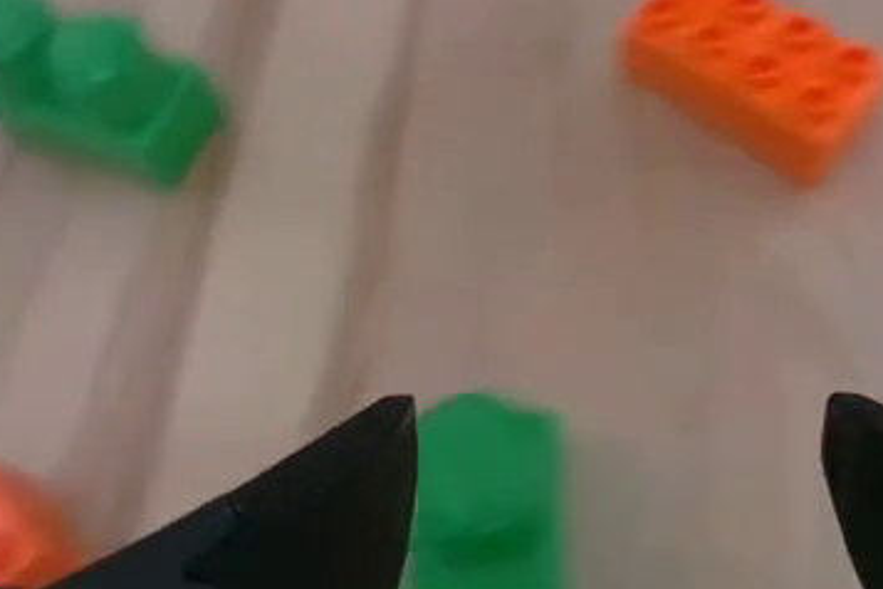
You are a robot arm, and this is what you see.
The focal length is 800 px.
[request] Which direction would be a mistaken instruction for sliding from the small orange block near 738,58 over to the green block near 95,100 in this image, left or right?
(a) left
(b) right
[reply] b
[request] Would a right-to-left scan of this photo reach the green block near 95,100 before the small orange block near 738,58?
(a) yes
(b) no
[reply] b
